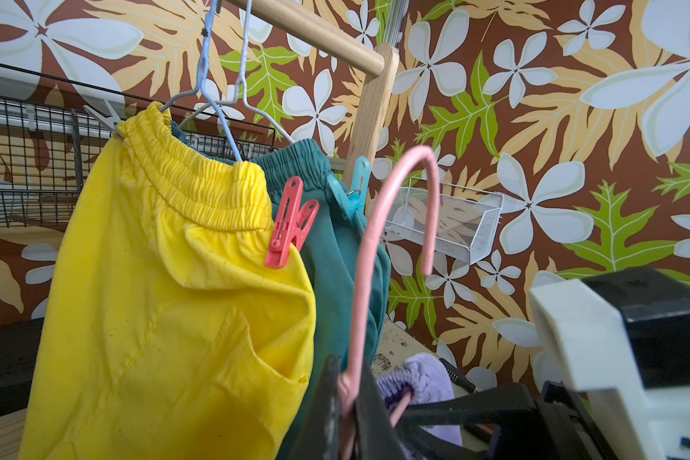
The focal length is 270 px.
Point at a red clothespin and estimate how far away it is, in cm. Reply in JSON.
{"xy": [294, 219], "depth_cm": 16.7}
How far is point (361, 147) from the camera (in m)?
0.420
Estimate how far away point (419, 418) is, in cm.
15.6
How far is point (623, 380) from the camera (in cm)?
9.1
